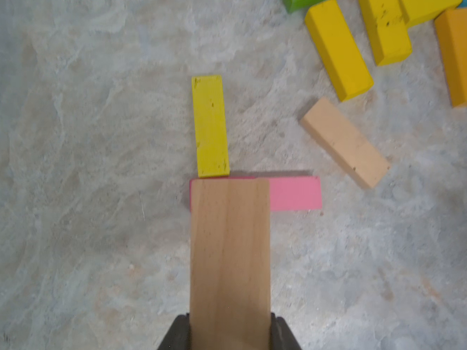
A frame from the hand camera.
Which one's nearer, the long yellow block @ 325,22 or the plain wood block @ 231,203?
=> The plain wood block
What does the long yellow block @ 325,22 measure lengthwise?
=> Approximately 3.6 inches
Estimate depth: the lime-yellow block @ 380,6.
=> Approximately 9.0 inches
